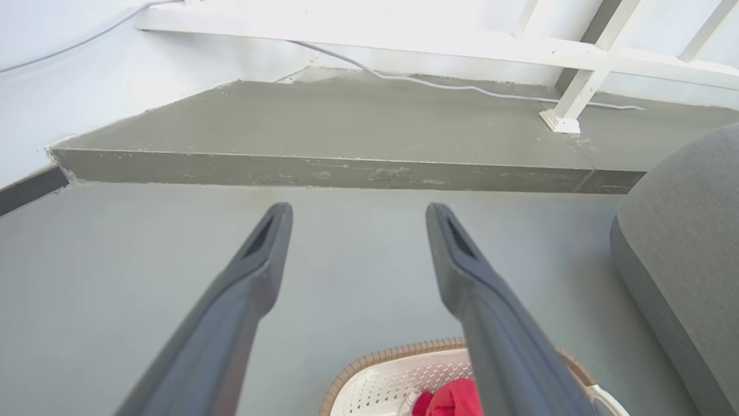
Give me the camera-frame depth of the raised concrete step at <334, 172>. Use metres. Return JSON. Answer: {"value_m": 0.618}
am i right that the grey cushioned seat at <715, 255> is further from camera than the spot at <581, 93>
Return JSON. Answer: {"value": false}
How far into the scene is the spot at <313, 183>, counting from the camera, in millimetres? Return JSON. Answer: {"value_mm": 629}
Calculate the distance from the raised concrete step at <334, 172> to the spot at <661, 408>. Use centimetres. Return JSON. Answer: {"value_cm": 60.6}
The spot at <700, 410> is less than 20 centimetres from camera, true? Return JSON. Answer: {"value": false}
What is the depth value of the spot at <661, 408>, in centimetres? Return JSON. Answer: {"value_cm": 48.5}
